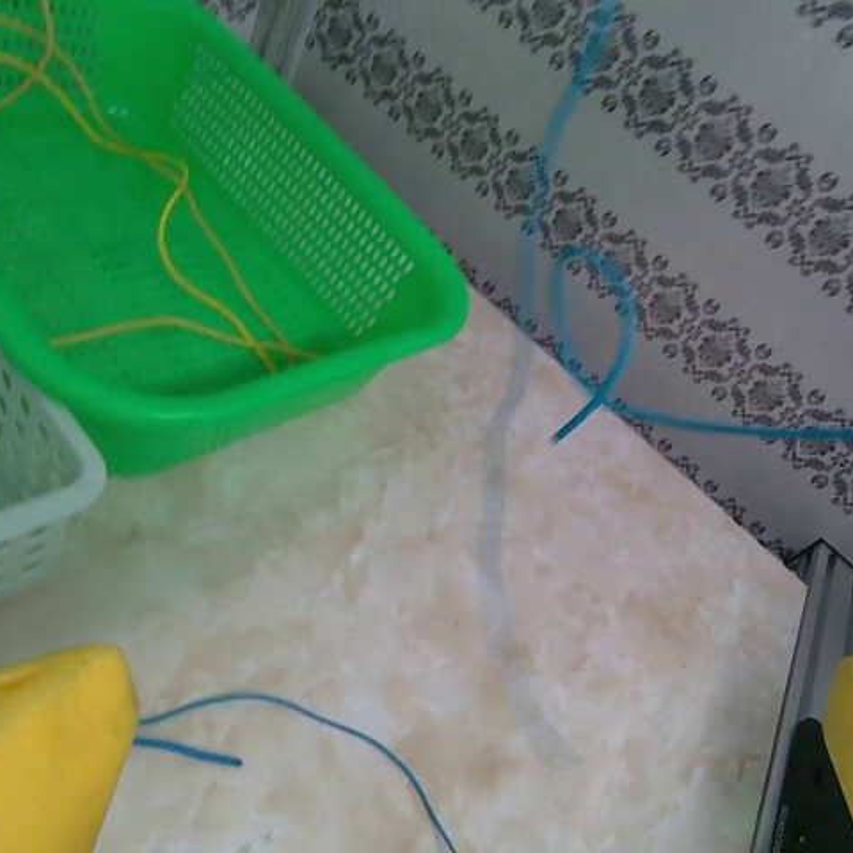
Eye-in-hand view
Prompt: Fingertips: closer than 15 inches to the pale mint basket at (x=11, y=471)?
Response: Yes.

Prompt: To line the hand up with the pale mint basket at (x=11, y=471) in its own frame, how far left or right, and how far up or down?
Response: 8.1 inches left, 3.1 inches down.

